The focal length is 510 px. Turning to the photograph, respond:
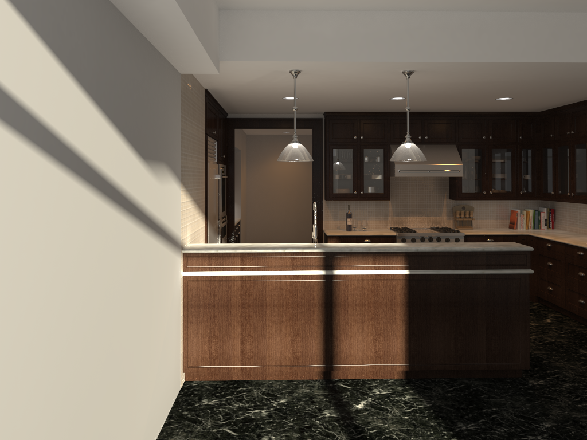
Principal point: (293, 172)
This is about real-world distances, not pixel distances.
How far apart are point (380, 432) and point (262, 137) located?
812 cm

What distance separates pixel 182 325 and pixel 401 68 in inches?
110

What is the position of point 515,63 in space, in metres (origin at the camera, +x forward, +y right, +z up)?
(4.14, 1.81, 0.89)

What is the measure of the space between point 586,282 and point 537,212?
1842 millimetres

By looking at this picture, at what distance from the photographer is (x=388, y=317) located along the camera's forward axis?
13.5 ft

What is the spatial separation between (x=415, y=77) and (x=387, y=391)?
8.91 feet

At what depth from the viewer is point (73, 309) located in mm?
1940

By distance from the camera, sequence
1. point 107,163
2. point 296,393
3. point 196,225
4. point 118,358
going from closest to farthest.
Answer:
point 107,163 < point 118,358 < point 296,393 < point 196,225

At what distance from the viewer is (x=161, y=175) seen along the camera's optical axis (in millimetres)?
3376

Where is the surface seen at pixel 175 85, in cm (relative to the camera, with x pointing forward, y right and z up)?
(380, -89, 65)

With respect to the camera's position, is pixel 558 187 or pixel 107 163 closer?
pixel 107 163

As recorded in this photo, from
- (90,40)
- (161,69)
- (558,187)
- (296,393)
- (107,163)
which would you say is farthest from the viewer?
(558,187)

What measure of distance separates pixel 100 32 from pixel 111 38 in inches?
5.6

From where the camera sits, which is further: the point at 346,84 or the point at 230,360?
the point at 346,84

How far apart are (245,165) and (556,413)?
7776 mm

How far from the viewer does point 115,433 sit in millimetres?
2427

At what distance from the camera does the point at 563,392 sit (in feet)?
12.8

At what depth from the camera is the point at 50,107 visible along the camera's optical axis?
1745 mm

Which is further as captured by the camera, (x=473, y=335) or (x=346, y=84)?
(x=346, y=84)

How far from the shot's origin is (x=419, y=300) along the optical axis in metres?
4.13

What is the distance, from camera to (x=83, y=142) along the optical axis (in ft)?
6.68

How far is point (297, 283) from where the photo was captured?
4104mm

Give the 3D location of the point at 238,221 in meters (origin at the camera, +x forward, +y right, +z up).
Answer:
(8.80, -0.96, -0.86)
